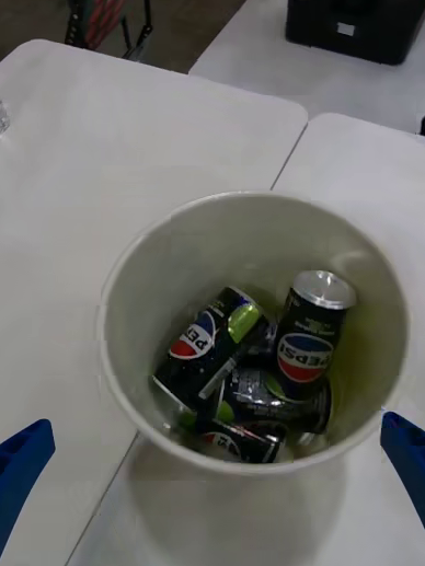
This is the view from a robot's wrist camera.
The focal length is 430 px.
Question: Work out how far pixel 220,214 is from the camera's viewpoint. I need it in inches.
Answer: 13.6 inches.

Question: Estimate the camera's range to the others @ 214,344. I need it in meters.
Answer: It's about 0.350 meters away.

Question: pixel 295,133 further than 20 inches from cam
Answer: Yes.

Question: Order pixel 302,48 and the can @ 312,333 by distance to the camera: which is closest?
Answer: The can @ 312,333 is closest.

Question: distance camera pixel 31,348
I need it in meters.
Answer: Maybe 0.530 meters.

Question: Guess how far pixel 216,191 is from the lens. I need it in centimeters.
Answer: The depth is 64.6 centimeters.

